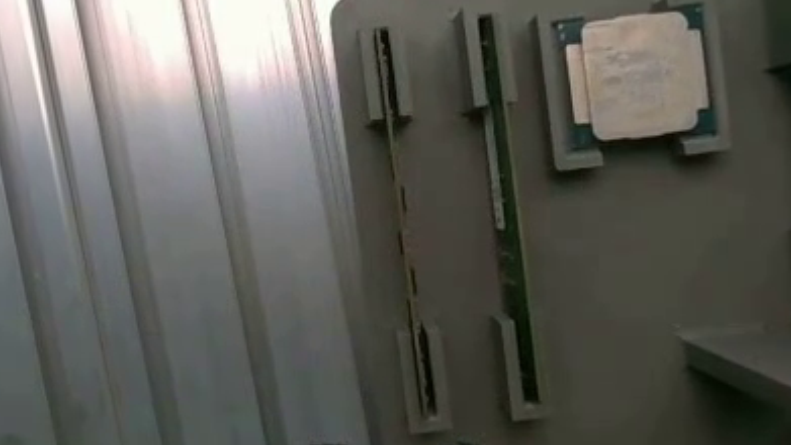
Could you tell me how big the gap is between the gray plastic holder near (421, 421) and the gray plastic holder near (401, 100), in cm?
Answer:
7
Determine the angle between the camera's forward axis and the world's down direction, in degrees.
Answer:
4
